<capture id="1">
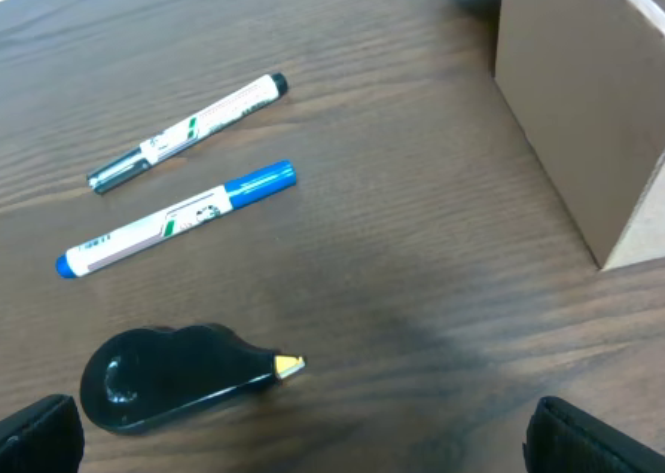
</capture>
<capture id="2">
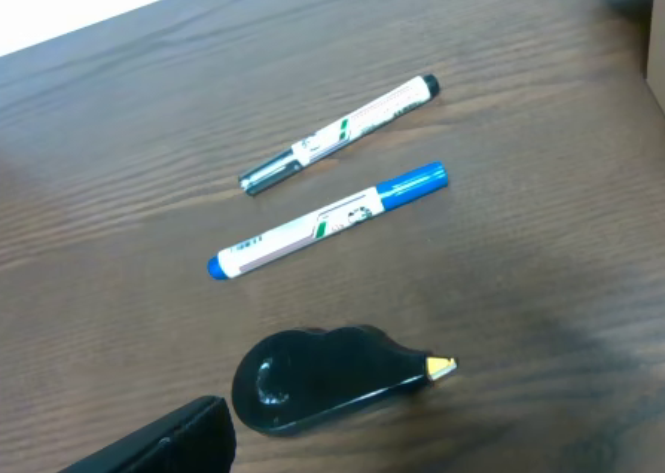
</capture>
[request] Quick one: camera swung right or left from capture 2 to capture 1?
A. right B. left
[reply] A
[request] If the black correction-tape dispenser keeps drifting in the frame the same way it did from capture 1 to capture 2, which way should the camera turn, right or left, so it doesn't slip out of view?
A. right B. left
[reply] A
